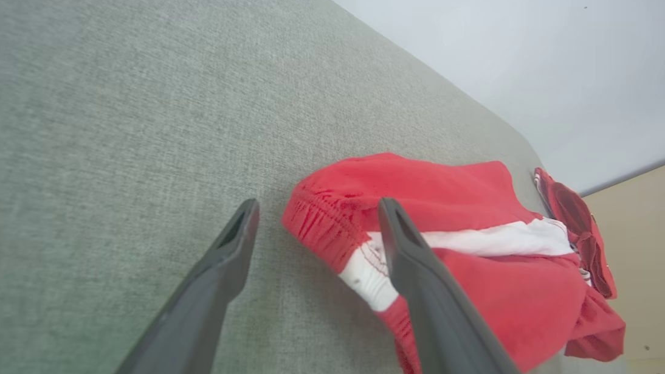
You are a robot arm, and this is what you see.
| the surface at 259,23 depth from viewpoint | 21.3 cm |
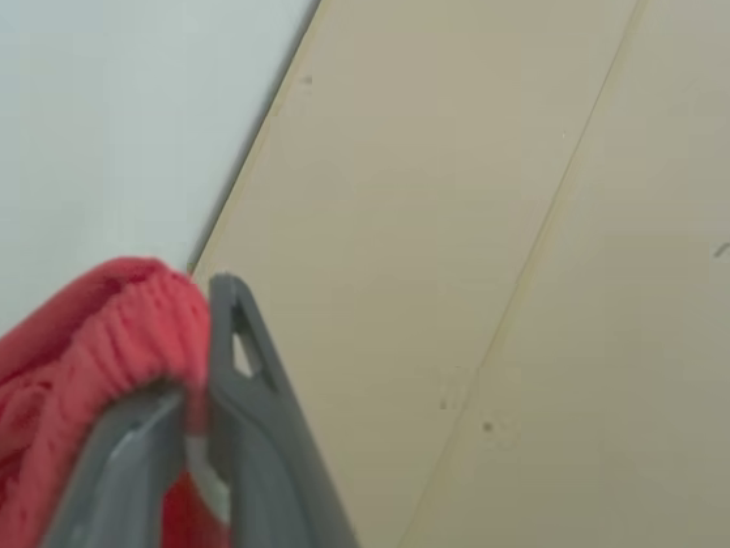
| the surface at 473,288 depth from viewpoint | 75.4 cm |
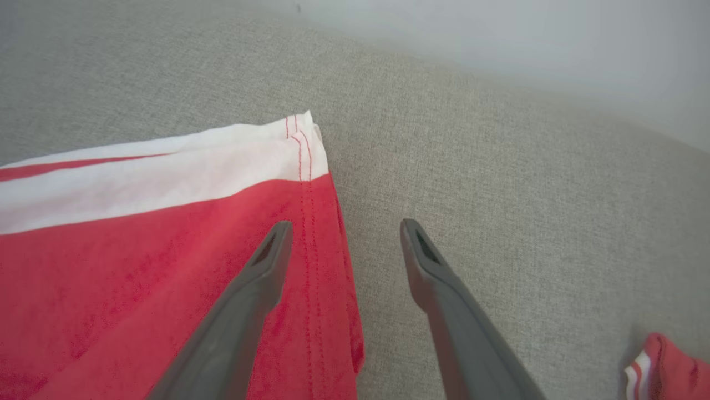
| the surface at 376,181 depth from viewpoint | 16.2 cm |
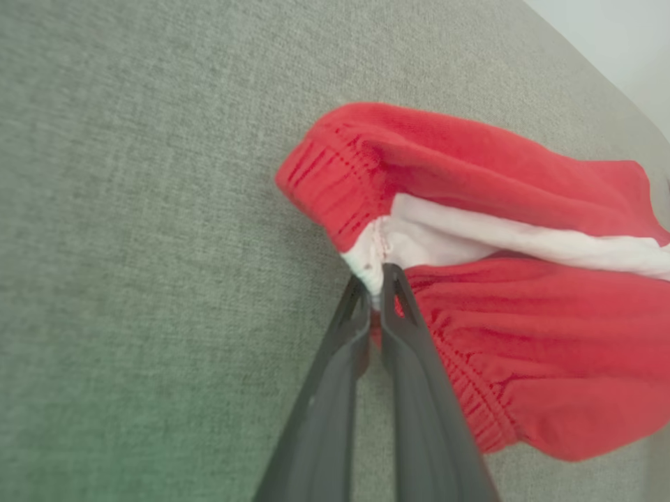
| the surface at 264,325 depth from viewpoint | 10.7 cm |
